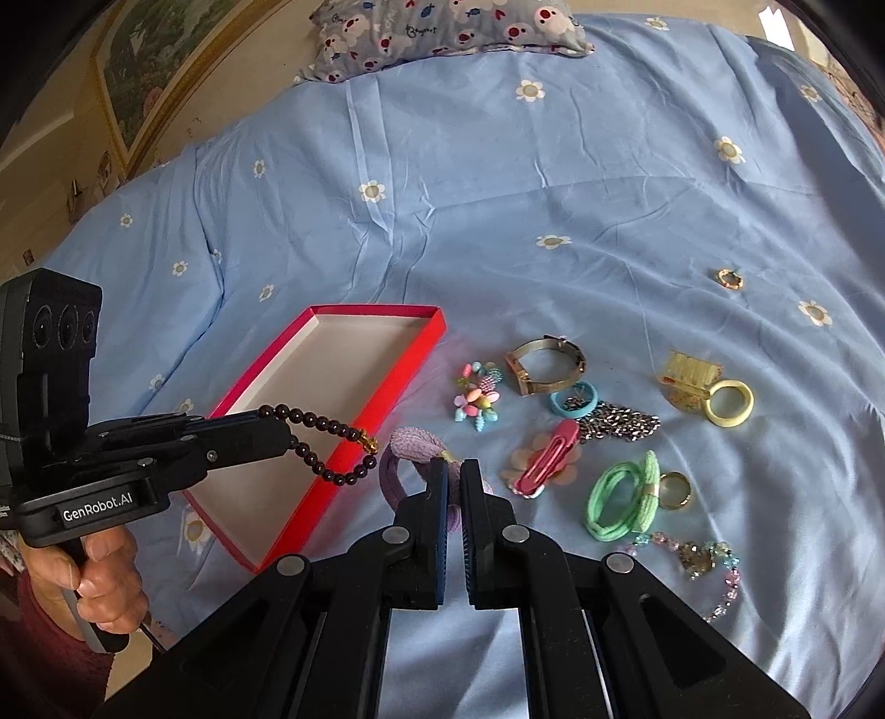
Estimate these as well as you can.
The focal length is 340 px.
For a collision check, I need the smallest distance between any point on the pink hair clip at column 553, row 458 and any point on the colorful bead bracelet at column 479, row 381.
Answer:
5cm.
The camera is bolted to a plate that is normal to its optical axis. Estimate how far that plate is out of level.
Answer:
52°.
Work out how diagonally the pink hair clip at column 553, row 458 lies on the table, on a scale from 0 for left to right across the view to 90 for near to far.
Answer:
43°.
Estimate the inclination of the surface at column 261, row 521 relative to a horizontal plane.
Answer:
3°.
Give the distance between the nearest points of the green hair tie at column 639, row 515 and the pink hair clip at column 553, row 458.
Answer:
3cm.
